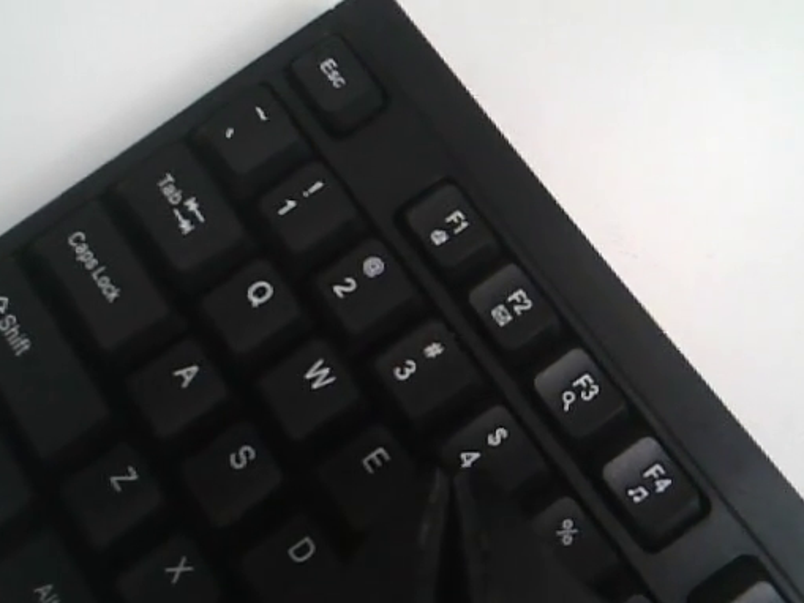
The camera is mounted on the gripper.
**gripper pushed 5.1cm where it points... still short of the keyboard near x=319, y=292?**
No.

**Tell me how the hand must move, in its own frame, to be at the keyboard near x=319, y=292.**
Left 2.3cm, up 3.3cm, forward 3.6cm.

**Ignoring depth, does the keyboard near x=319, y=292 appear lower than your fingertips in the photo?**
No.

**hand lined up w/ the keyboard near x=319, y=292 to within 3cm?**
No.

